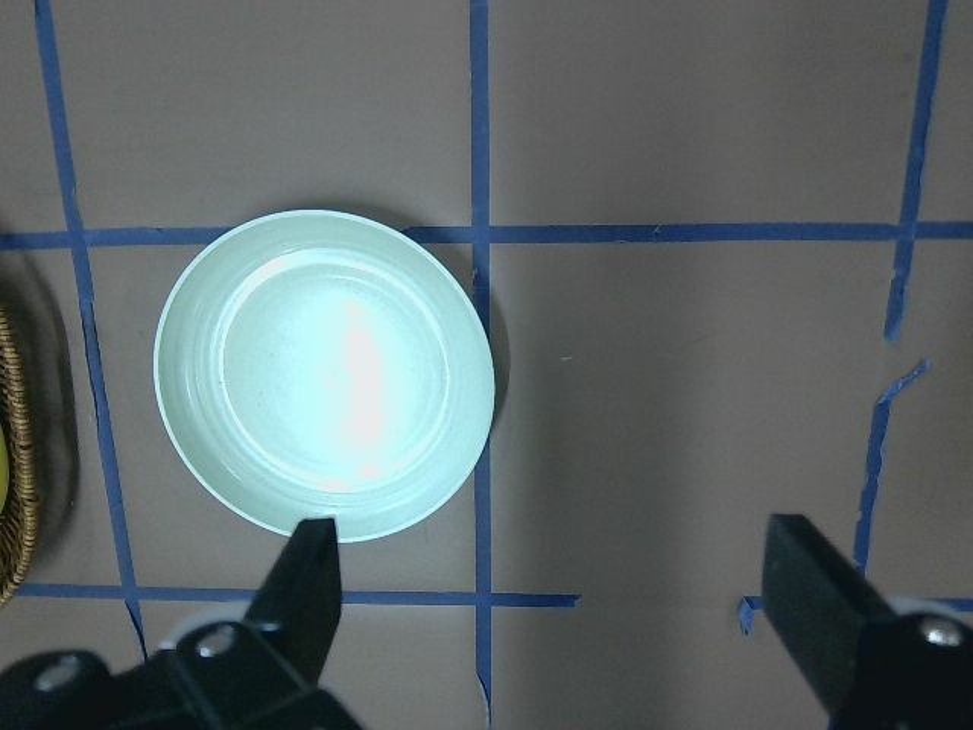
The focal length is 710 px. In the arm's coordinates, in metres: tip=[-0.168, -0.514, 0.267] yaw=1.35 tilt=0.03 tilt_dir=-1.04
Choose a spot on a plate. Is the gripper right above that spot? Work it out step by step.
Plate: pixel (323, 361)
Going straight down, the gripper lands at: (539, 326)
Error right in the image ≈ -0.128 m
Error up in the image ≈ -0.018 m
Image right, in the arm's axes = (cos(yaw), sin(yaw)) = (cos(1.35), sin(1.35)) = (0.219, 0.976)
Image up, in the arm's axes = (-sin(yaw), cos(yaw)) = (-0.976, 0.219)
Move = error right · image right + error up · image up = -0.128 · (0.219, 0.976) + (-0.018) · (-0.976, 0.219) = (-0.010, -0.129) m
Goal = tip + move = (-0.168, -0.514) + (-0.010, -0.129) = (-0.178, -0.643) m
Length of the move = √((-0.010)² + (-0.129)²) = 0.129 m
Lined up (within 0.02 m)? 0.129 ≥ 0.02, so no
